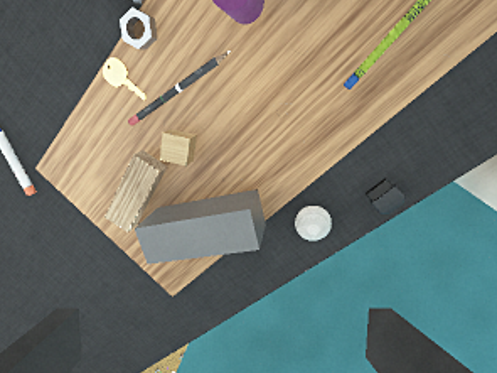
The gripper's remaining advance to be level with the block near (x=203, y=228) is 25 cm.
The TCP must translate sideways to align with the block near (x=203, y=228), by 2 cm left.
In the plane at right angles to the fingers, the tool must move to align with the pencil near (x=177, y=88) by 5 cm left and 15 cm up.
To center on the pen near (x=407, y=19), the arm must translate right.
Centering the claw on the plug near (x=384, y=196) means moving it 17 cm right and 3 cm up.
